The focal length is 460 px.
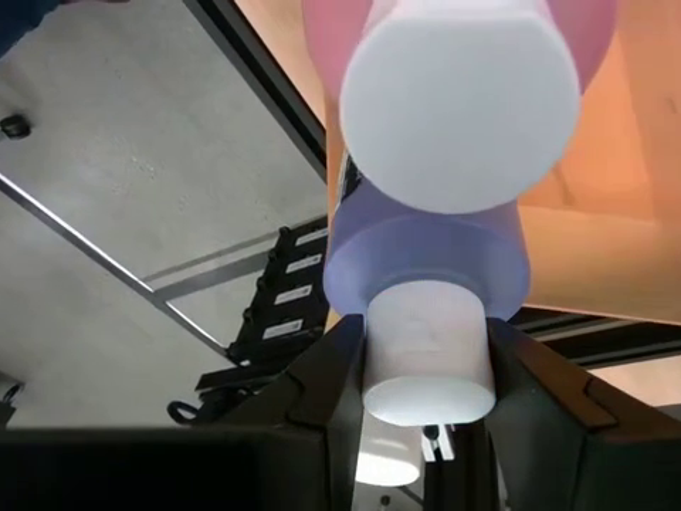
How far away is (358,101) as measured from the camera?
0.065 m

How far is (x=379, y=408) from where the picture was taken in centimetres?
9.4

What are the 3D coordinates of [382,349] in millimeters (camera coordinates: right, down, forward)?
(9, 19, 91)

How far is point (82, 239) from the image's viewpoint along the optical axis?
1.650m

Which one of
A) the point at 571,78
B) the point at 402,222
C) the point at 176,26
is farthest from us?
the point at 176,26

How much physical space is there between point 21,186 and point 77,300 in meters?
0.583

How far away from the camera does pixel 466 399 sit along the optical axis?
0.088 m

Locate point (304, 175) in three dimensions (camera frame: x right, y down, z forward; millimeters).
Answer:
(-94, -217, 1275)

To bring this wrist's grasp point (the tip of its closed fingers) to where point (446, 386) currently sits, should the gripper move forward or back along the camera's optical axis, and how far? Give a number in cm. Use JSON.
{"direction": "back", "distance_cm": 2.2}

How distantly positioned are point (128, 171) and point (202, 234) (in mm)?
281

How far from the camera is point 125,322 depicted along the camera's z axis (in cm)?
200.6

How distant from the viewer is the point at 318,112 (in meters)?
0.244

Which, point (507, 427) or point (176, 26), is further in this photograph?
point (176, 26)

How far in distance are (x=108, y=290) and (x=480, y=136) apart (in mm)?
2004

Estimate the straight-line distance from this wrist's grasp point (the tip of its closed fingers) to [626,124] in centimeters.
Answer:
18.0

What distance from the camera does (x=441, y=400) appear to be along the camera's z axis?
0.293 feet

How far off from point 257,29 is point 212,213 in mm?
1280

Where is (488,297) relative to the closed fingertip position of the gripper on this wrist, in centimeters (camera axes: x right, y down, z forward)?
(1.5, -0.9, 0.0)

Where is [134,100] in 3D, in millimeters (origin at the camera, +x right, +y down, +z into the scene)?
(-513, -389, 1208)

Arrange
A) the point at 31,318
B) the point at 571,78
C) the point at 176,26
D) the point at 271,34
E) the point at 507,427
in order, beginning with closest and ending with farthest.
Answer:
the point at 571,78 → the point at 507,427 → the point at 271,34 → the point at 176,26 → the point at 31,318

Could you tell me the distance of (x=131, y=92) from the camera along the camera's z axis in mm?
1196

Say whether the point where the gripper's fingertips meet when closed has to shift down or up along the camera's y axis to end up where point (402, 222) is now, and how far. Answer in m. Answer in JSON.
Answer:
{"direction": "up", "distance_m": 0.027}

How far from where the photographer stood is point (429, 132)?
66mm

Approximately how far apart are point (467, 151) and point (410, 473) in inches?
4.33

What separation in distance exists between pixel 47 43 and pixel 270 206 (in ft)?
2.101

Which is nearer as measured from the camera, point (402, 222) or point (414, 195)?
point (414, 195)

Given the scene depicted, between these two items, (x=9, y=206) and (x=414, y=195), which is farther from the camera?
(x=9, y=206)
